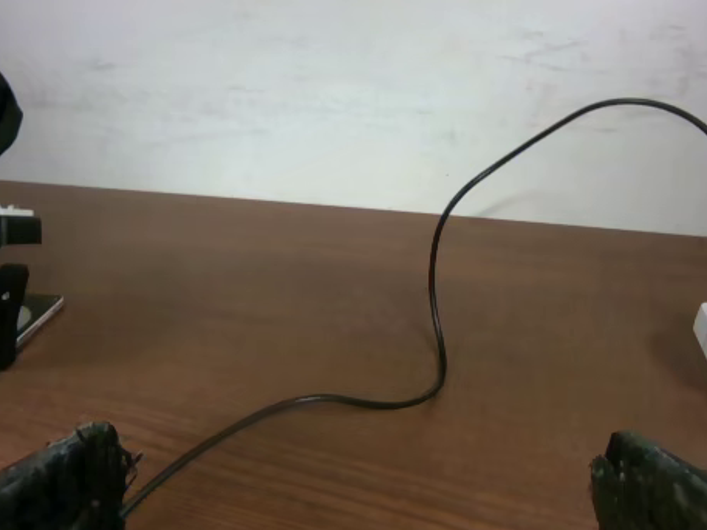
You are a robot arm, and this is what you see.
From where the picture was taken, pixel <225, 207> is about 66.4 centimetres away.
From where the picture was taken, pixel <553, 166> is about 55.6 centimetres away.
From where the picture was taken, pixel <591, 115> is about 52.0 centimetres away.
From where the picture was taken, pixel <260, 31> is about 57.9 centimetres away.
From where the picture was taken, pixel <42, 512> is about 7.3 centimetres away.
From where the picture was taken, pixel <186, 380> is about 36.8 centimetres away.
